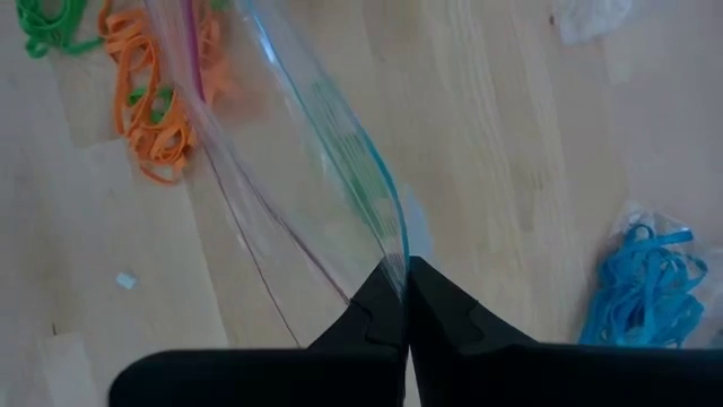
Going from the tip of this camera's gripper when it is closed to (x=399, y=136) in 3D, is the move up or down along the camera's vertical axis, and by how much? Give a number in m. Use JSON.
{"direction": "up", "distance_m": 0.072}

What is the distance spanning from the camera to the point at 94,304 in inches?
12.46

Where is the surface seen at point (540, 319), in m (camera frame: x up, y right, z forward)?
(-0.093, 0.143, 0.298)

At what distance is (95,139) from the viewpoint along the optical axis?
30.2cm

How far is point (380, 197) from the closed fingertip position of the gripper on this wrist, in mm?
185

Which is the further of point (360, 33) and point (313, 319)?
point (313, 319)

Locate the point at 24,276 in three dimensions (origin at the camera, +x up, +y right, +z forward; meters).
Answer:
(-0.062, -0.298, 0.317)

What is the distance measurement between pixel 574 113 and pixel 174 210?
0.329 m

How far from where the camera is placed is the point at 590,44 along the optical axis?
10.82 inches

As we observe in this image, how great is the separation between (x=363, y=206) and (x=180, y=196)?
0.152m

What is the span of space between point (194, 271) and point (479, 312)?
29.4 cm

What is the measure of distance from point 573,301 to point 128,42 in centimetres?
40.9

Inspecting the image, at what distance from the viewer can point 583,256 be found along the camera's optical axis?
0.291 metres

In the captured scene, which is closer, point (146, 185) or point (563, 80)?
point (563, 80)

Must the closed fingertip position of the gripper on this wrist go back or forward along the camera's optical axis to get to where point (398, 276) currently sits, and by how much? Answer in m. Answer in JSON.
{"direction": "back", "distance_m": 0.024}

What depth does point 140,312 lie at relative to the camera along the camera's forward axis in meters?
0.315

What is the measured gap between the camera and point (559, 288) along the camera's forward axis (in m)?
0.295

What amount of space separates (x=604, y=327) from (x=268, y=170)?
289mm

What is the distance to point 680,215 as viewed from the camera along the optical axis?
0.932ft

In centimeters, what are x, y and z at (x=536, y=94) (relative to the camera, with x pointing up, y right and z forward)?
(8.5, 13.1, 28.1)

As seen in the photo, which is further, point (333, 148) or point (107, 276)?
point (107, 276)

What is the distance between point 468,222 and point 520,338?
0.240m

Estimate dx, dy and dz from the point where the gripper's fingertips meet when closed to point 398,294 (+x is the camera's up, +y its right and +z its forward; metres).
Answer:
(0.000, -0.004, -0.033)

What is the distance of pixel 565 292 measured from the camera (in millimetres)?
295

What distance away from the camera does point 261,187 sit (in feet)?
0.975
